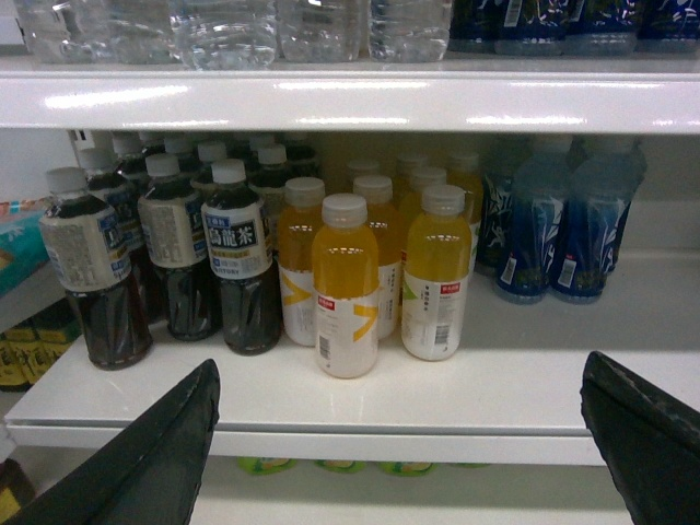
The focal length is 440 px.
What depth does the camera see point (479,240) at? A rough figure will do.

63 cm

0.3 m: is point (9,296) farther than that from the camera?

yes

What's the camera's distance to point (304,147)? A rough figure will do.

56 cm

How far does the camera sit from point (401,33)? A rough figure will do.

32 cm

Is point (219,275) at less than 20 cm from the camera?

no

